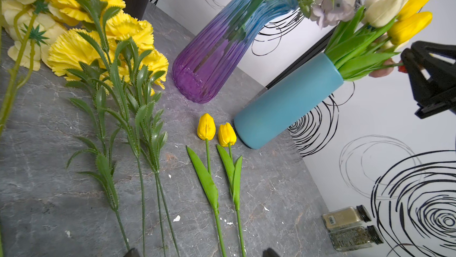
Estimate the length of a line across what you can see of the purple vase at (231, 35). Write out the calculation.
Real span ≈ 7.4 cm
Edges: (213, 18), (246, 49)
Span in pixels = √((246 − 213)² + (49 − 18)²) = 45 px
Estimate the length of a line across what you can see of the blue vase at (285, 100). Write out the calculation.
Real span ≈ 8.4 cm
Edges: (274, 85), (299, 118)
Span in pixels = √((299 − 274)² + (118 − 85)²) = 41 px
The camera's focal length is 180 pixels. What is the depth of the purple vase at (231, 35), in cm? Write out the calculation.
Depth = focal length × real span / span in pixels = 180 × 7.4 / 45 = 29.6 cm
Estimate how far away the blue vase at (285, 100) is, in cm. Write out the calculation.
Depth = focal length × real span / span in pixels = 180 × 8.4 / 41 = 36.9 cm
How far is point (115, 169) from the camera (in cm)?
20.7
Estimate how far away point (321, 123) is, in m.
0.74
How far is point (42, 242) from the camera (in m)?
0.14
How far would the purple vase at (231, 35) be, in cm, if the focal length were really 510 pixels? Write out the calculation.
Depth = focal length × real span / span in pixels = 510 × 7.4 / 45 = 83.9 cm
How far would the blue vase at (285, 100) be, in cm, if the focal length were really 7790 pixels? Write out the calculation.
Depth = focal length × real span / span in pixels = 7790 × 8.4 / 41 = 1596.0 cm
